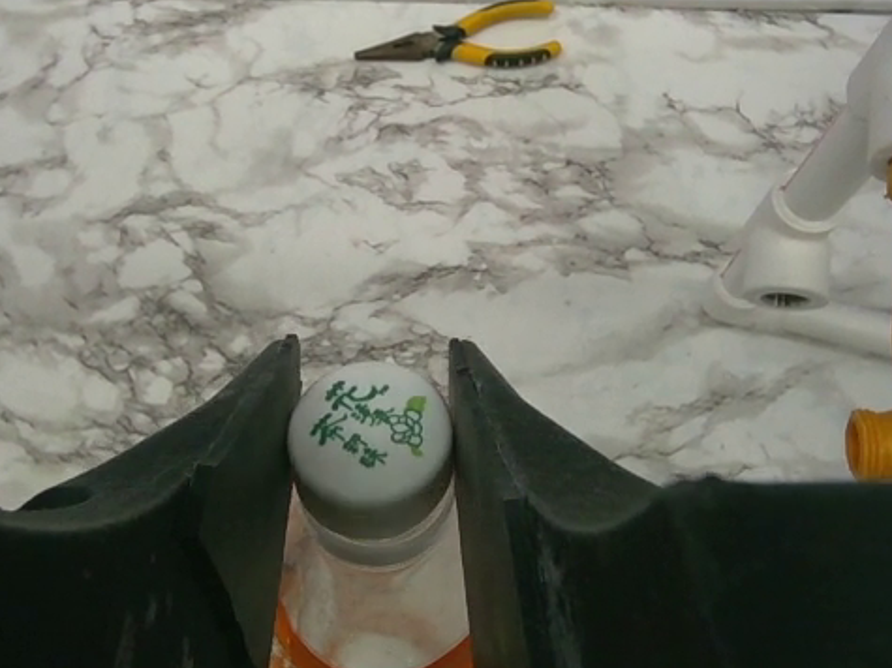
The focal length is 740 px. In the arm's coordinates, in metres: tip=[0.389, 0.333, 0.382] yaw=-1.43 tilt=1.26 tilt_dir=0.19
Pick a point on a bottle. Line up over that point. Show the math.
Bottle: pixel (370, 608)
Where the gripper would land: (485, 502)
Gap right in the image ≈ -0.003 m
Gap up in the image ≈ -0.046 m
Image right, in the arm's axes = (cos(yaw), sin(yaw)) = (cos(-1.43), sin(-1.43)) = (0.140, -0.990)
Image up, in the arm's axes = (-sin(yaw), cos(yaw)) = (0.990, 0.140)
Move = gap right × image right + gap up × image up = -0.003 × (0.140, -0.990) + (-0.046) × (0.990, 0.140) = (-0.046, -0.003) m
Target = tip + move = (0.389, 0.333) + (-0.046, -0.003) = (0.343, 0.330) m
Length of the move = √((-0.046)² + (-0.003)²) = 0.046 m
Lined up before the move (within 0.02 m)? 0.046 ≥ 0.02, so no
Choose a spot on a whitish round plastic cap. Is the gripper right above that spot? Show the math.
Whitish round plastic cap: pixel (370, 428)
Where the gripper would land: (485, 502)
Gap right in the image ≈ 0.003 m
Gap up in the image ≈ -0.017 m, after correcting for the viewing angle (in raw pixels, the point is above the landing spot)
Image right, in the arm's axes = (cos(yaw), sin(yaw)) = (cos(-1.43), sin(-1.43)) = (0.140, -0.990)
Image up, in the arm's axes = (-sin(yaw), cos(yaw)) = (0.990, 0.140)
Move = gap right × image right + gap up × image up = 0.003 × (0.140, -0.990) + (-0.017) × (0.990, 0.140) = (-0.016, -0.005) m
Target = tip + move = (0.389, 0.333) + (-0.016, -0.005) = (0.373, 0.328) m
Length of the move = √((-0.016)² + (-0.005)²) = 0.017 m
Lined up (within 0.02 m)? 0.017 < 0.02, so yes
